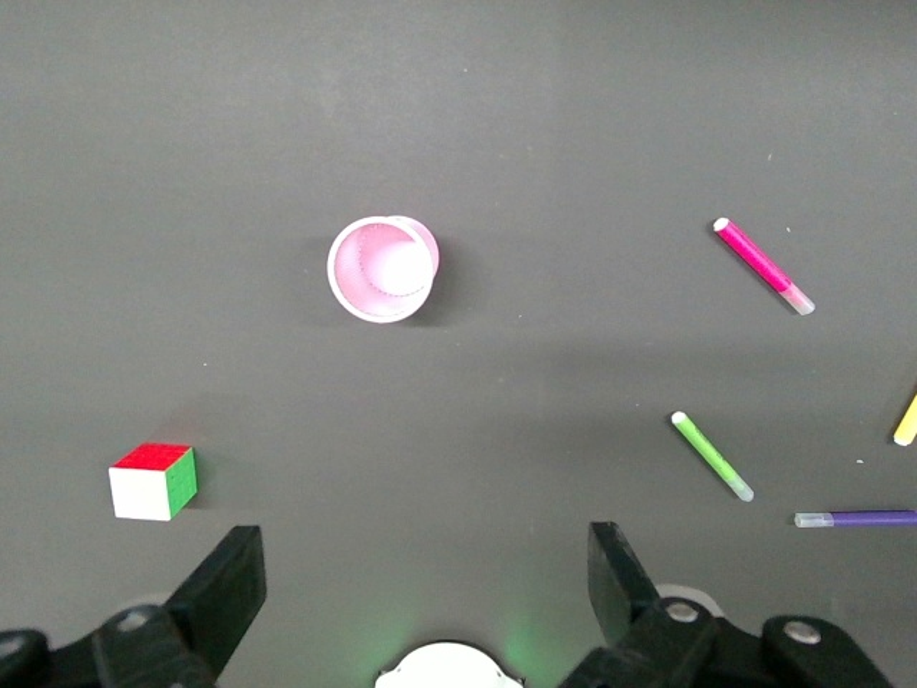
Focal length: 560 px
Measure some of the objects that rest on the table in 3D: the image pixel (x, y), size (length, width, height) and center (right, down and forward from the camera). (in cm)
- pink cup: [381, 268]; [9.1, 8.8, 8.6]; [-6.4, -7.4, 51.8] cm
- colored cube: [154, 480]; [6.8, 6.3, 5.7]; [-32.8, 14.6, 60.4] cm

